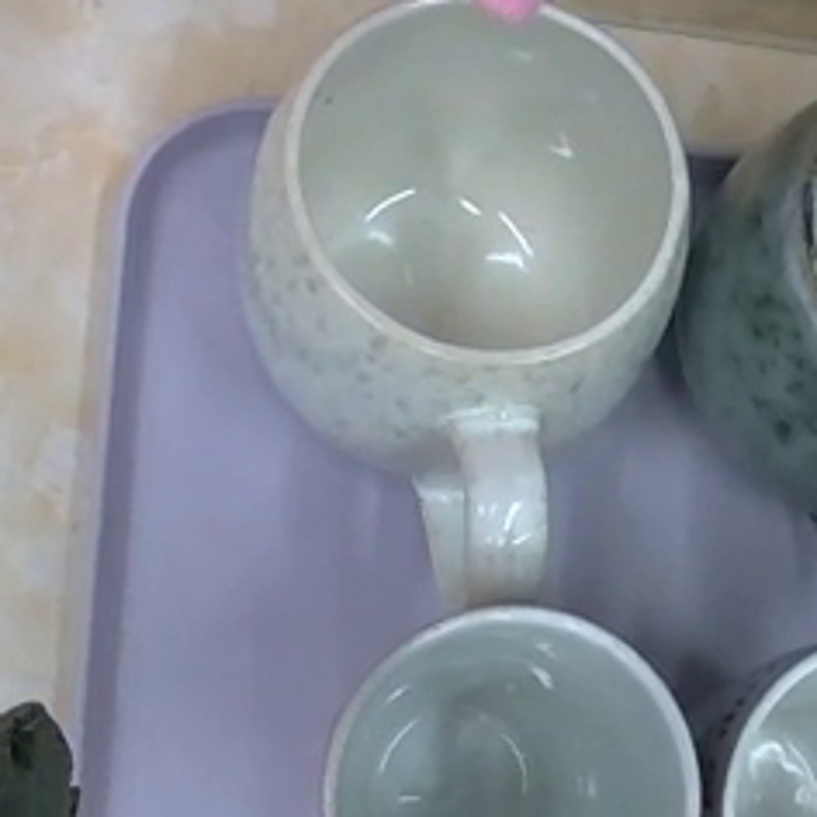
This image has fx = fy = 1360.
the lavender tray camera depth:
32.8 centimeters.
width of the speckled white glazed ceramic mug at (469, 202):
8.4 centimeters.
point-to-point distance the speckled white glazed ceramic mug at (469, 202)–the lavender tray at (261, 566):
10.3 centimeters.
